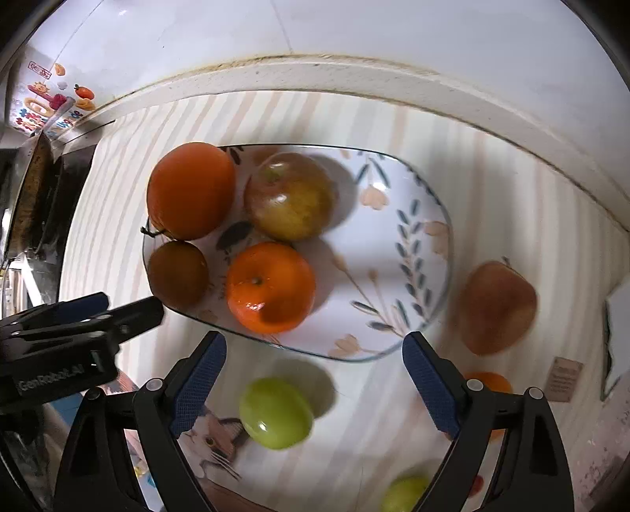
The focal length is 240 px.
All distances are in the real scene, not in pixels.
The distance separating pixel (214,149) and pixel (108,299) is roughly 159 mm.
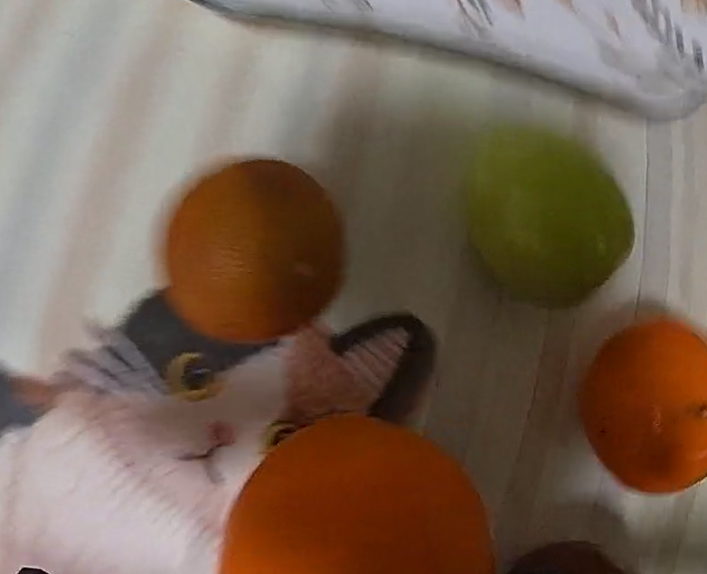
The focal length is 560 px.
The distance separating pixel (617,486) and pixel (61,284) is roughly 205 mm.
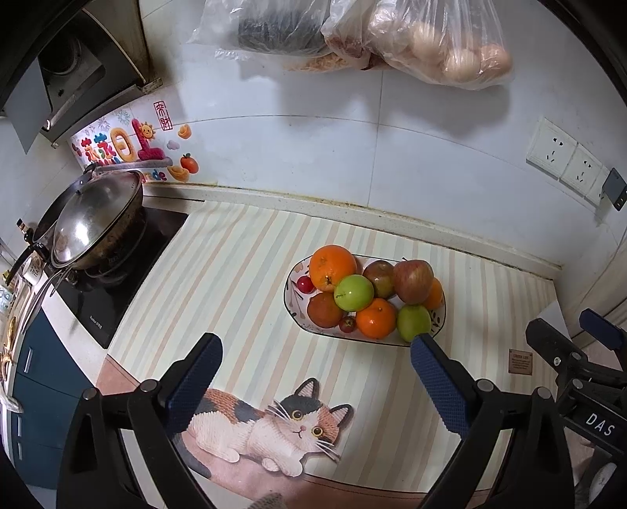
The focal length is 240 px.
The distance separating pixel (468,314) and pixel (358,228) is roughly 287 mm.
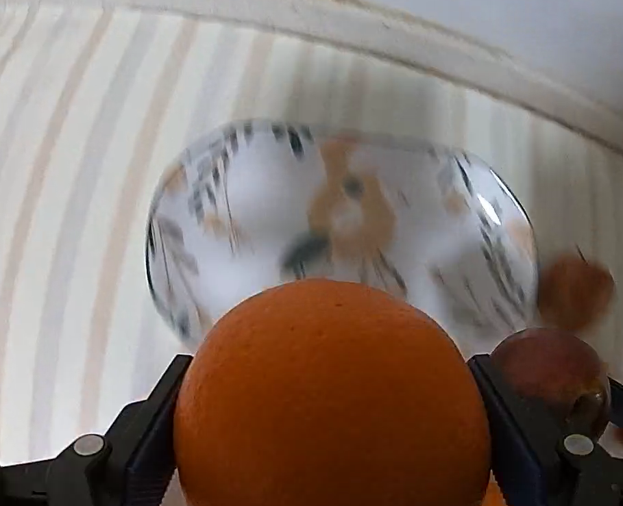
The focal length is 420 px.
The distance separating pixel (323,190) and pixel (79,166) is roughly 178 mm.
